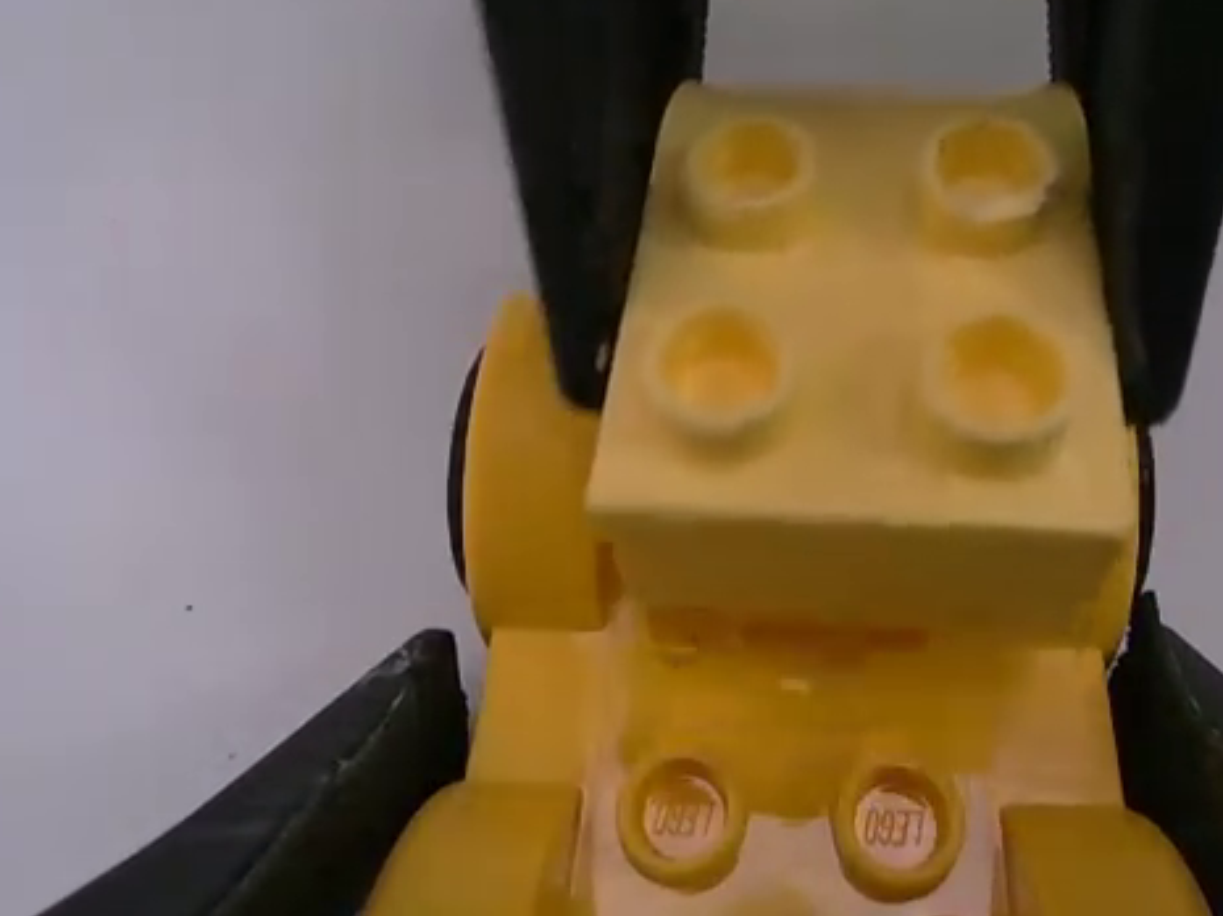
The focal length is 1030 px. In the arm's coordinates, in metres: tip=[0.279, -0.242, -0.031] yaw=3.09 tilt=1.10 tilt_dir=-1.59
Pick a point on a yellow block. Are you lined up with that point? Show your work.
Yellow block: at (863, 422)
Spot straight below the gripper: (766, 693)
Gap right in the image: about 0.010 m
Gap up in the image: about 0.005 m
Image right, in the arm's axes = (cos(yaw), sin(yaw)) = (cos(3.09), sin(3.09)) = (-0.999, 0.052)
Image up, in the arm's axes = (-sin(yaw), cos(yaw)) = (-0.052, -0.999)
Move = gap right * image right + gap up * image up = 0.010 * (-0.999, 0.052) + 0.005 * (-0.052, -0.999) = (-0.010, -0.004) m
New position = tip + move = (0.279, -0.242) + (-0.010, -0.004) = (0.269, -0.246) m
Distance to move = sqrt((-0.010)^2 + (-0.004)^2) = 0.011 m
Lined up (within 0.02 m)? 0.011 < 0.02, so yes
